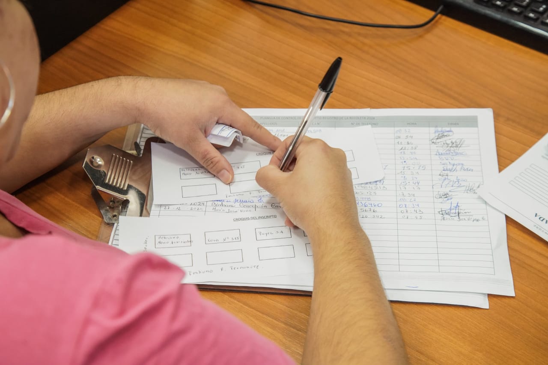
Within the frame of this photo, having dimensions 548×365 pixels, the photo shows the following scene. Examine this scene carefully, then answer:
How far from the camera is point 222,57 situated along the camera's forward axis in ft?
2.75

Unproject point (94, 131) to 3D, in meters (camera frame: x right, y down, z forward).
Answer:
(-0.29, -0.08, 0.71)

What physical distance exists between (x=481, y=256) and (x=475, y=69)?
1.24ft

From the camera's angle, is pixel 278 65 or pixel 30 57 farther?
pixel 278 65

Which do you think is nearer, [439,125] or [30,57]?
[30,57]

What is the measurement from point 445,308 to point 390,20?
57cm

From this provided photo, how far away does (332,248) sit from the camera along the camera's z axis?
0.57m

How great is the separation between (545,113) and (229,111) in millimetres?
550

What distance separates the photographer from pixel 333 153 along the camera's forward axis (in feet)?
2.14

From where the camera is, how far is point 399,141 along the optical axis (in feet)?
2.41

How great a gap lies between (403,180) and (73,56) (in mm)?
650

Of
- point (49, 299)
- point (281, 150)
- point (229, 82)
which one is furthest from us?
point (229, 82)

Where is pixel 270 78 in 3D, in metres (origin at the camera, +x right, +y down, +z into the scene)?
(-0.01, -0.19, 0.81)

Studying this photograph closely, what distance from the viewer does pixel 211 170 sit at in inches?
27.4

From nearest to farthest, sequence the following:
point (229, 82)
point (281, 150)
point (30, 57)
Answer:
point (30, 57), point (281, 150), point (229, 82)

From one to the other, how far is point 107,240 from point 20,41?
34cm

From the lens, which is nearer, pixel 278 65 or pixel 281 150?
pixel 281 150

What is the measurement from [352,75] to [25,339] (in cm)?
67

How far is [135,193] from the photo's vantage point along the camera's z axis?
0.68 m

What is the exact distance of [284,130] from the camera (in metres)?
0.75

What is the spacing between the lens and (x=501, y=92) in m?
0.79

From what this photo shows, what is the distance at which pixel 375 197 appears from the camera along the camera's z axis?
2.23 feet

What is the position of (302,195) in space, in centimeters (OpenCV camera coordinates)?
(4, 2, 61)
